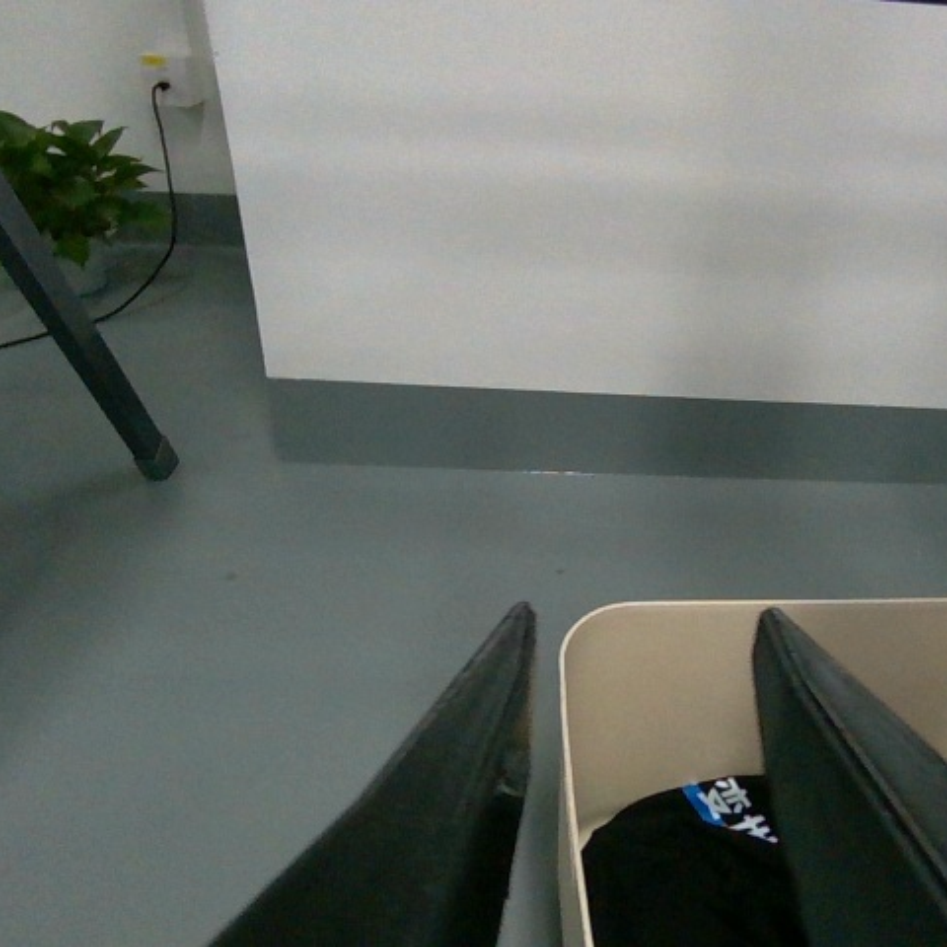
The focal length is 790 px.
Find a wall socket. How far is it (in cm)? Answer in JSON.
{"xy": [162, 68], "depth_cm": 142.8}
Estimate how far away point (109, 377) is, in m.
0.853
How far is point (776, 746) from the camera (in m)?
0.090
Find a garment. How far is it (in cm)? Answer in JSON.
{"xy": [685, 869], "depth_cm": 54.2}
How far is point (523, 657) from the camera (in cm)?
8.9
